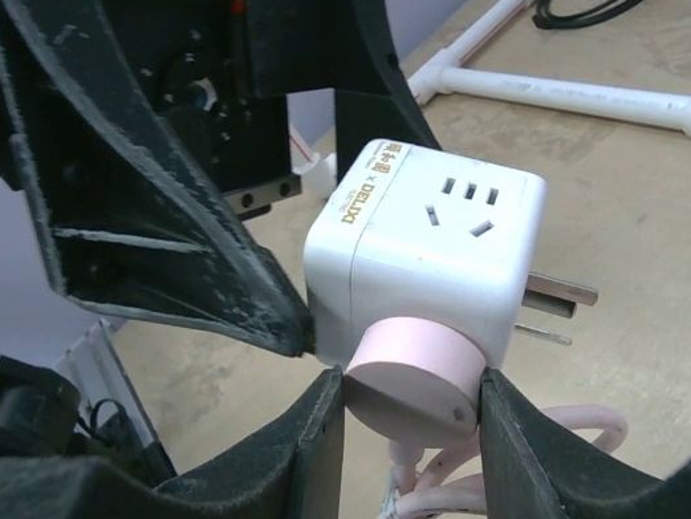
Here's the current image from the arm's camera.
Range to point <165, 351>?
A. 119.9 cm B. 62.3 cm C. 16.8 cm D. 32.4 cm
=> B
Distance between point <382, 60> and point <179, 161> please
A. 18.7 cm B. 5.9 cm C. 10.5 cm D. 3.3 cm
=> C
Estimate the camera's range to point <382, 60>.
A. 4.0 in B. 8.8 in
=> B
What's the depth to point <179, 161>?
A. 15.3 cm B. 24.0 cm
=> A
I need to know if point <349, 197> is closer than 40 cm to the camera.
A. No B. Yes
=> B
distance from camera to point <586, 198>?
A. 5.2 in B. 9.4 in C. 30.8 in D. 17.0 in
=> D
